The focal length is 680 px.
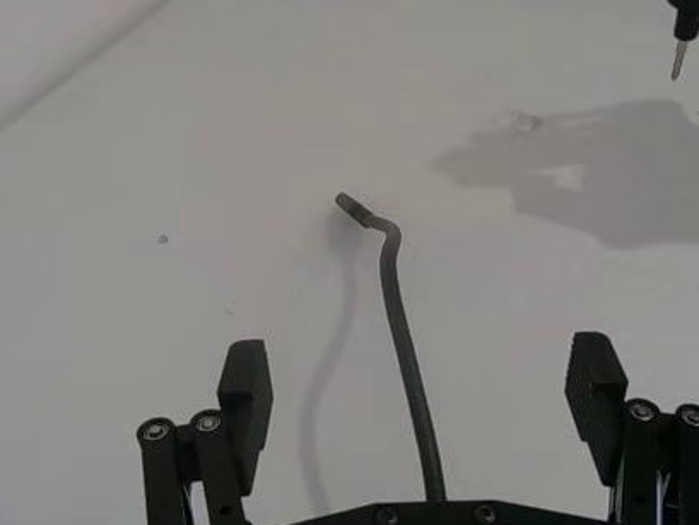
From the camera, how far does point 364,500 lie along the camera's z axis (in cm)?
21.9

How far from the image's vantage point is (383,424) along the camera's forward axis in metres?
0.236

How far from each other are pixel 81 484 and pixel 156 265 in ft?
0.355

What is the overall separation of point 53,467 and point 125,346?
0.057m

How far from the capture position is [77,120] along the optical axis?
426 millimetres

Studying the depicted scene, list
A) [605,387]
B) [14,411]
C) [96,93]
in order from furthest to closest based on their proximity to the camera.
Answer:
[96,93] → [14,411] → [605,387]

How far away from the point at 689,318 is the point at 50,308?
273 mm

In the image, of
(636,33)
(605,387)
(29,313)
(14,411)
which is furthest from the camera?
(636,33)

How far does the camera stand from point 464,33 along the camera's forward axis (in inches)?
15.80

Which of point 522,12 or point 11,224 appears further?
point 522,12

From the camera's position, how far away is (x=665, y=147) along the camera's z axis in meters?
0.301

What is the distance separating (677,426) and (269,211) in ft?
0.756

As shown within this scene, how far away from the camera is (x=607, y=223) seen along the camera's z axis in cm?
27.8

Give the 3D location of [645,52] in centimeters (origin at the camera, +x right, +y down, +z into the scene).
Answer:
(15.6, -11.1, 35.3)

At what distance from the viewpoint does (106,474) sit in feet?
0.815

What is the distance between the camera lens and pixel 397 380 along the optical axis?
0.813 ft

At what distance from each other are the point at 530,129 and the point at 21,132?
304 mm

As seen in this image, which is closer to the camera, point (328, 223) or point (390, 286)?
point (390, 286)

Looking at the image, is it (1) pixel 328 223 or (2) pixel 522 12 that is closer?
(1) pixel 328 223

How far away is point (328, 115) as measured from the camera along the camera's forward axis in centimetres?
37.3

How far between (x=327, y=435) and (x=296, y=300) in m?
0.068

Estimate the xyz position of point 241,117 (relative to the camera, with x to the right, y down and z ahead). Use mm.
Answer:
(-59, -81, 391)

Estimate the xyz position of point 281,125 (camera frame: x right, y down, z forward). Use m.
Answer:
(-0.036, -0.073, 0.376)
